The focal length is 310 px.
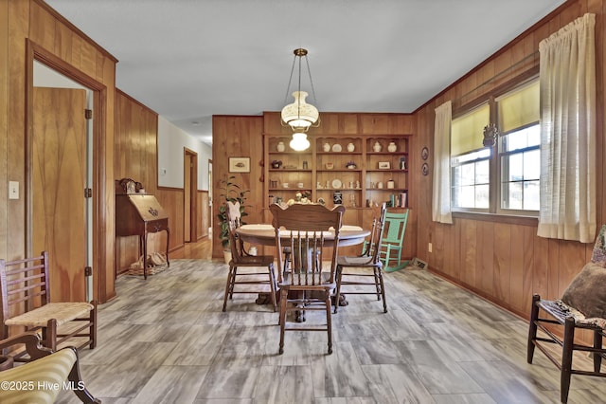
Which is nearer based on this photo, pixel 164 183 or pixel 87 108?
pixel 87 108

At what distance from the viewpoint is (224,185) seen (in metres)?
5.54

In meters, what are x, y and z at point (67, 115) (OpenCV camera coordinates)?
(-2.25, -0.83, 2.96)

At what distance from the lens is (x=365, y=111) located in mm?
5387

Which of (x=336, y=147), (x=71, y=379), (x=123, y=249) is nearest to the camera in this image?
(x=71, y=379)

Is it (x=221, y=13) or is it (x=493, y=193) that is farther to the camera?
(x=493, y=193)

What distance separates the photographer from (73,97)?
9.71 ft

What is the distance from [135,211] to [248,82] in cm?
226

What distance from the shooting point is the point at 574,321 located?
156 centimetres

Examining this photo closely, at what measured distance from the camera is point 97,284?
310 centimetres

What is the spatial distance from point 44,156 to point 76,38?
1123 millimetres

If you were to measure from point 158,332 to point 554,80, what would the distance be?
12.0 feet

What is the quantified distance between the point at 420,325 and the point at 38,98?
401 centimetres

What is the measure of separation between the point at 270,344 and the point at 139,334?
41.5 inches

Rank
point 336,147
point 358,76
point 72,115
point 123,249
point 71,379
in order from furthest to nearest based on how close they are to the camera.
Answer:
point 336,147
point 123,249
point 358,76
point 72,115
point 71,379

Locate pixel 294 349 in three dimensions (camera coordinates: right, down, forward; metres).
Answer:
(-0.06, 1.04, 2.18)

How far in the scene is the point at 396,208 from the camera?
539 centimetres

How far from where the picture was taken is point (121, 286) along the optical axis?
3.77m

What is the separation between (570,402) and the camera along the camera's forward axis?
62.7 inches

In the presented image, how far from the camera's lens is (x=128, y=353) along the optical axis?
2.11 metres

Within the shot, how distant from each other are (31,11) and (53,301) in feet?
8.06

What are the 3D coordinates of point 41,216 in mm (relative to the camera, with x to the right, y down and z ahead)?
(-2449, 137, 2891)

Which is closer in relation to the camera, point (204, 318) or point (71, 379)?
point (71, 379)
